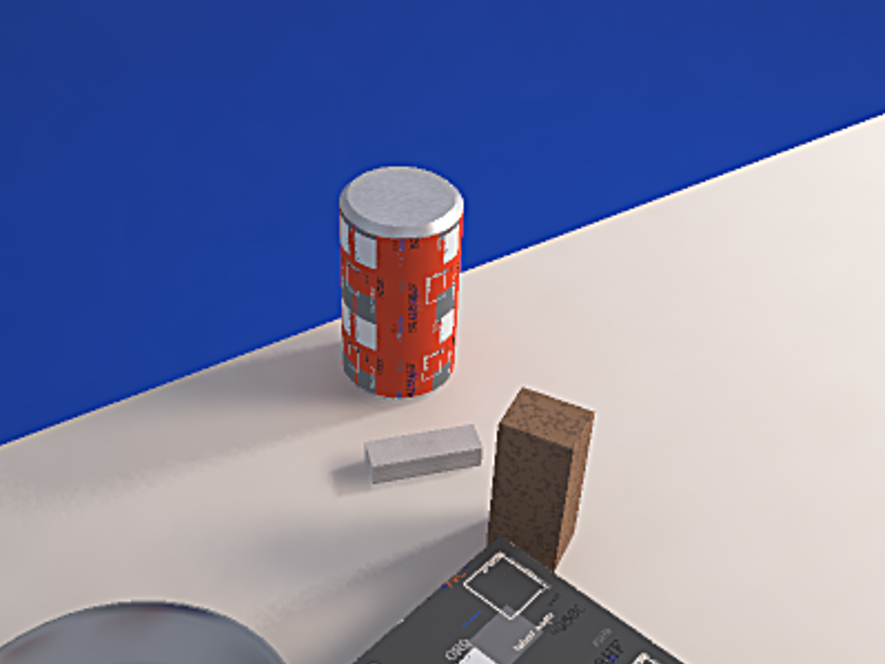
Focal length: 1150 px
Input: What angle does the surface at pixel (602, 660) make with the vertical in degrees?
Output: 90
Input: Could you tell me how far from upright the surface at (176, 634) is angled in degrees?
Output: 65
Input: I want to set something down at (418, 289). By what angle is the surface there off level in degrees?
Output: 90
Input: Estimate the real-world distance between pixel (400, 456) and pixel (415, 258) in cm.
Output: 10.6
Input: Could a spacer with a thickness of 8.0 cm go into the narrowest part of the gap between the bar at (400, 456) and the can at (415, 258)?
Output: No
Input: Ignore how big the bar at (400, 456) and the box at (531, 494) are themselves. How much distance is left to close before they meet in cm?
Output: 3.5
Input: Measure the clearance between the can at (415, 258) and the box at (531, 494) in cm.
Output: 9.5
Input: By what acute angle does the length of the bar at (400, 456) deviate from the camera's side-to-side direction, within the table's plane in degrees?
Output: 15
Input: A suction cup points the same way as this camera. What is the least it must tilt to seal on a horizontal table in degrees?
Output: 50
